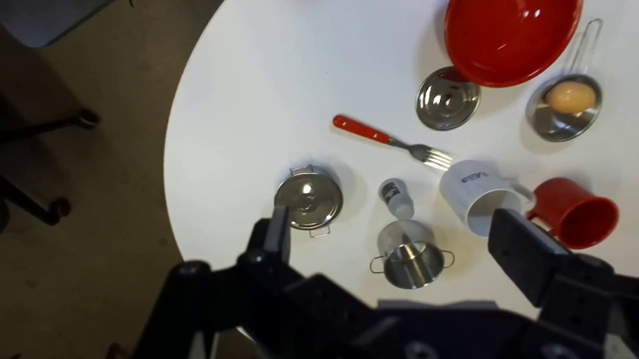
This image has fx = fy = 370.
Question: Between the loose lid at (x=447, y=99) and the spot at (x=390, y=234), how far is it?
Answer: Best guess: 23.1 cm.

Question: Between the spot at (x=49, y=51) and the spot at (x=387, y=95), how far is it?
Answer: Best guess: 121.0 cm.

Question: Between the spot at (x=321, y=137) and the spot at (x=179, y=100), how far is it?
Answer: Best guess: 20.8 cm.

